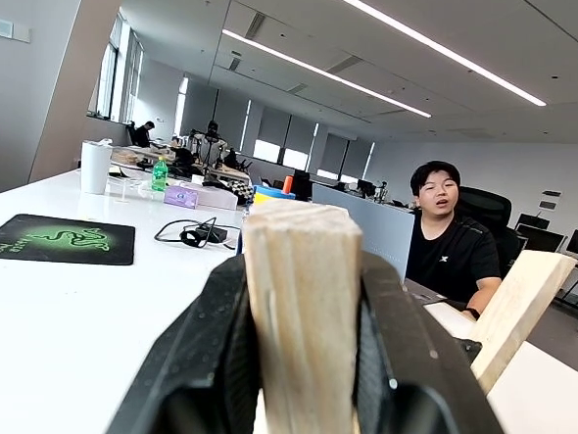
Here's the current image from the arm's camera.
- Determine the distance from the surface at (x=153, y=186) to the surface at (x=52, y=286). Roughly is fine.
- 94 centimetres
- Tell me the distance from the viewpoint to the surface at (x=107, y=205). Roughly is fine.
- 95 centimetres
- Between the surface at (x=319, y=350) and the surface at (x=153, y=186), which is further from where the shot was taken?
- The surface at (x=153, y=186)
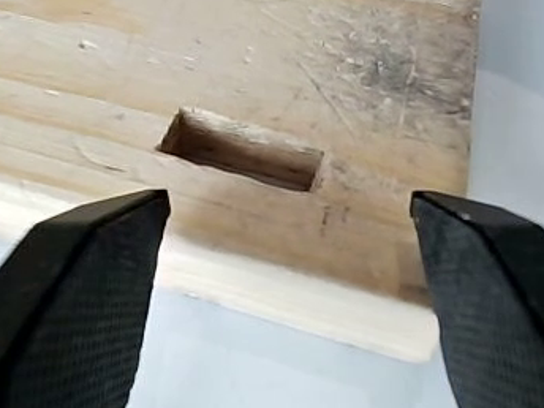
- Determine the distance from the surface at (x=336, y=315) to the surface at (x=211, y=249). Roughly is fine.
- 3 centimetres
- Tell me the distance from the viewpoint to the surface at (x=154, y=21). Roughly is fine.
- 13 centimetres
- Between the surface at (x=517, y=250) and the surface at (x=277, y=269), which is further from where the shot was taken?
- The surface at (x=277, y=269)
